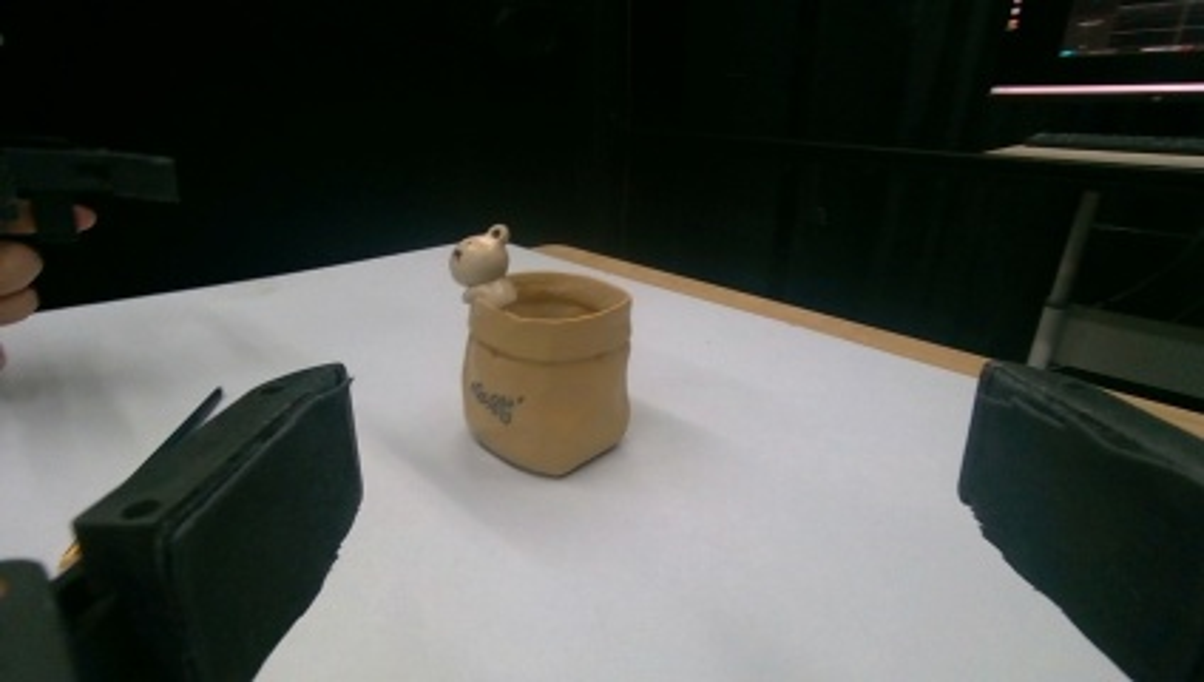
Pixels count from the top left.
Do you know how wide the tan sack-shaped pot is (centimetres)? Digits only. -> 7.7
